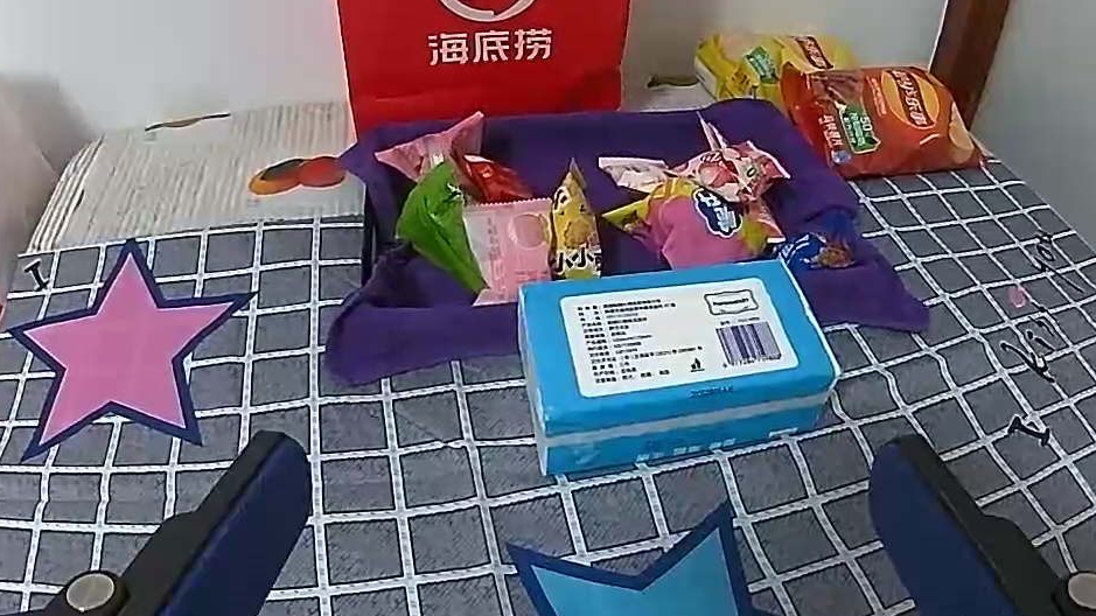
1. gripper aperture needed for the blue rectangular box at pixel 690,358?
roughly 0.099 m
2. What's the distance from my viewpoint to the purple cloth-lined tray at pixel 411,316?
roughly 0.394 m
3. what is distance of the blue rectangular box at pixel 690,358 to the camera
roughly 0.354 m
